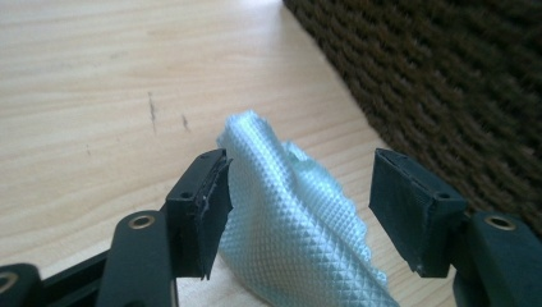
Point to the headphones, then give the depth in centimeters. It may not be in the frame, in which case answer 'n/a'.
n/a
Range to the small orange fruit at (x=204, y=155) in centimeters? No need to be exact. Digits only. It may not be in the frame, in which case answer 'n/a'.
n/a
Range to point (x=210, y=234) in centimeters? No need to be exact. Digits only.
8
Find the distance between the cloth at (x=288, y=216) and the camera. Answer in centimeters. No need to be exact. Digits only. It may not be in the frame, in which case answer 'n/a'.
10
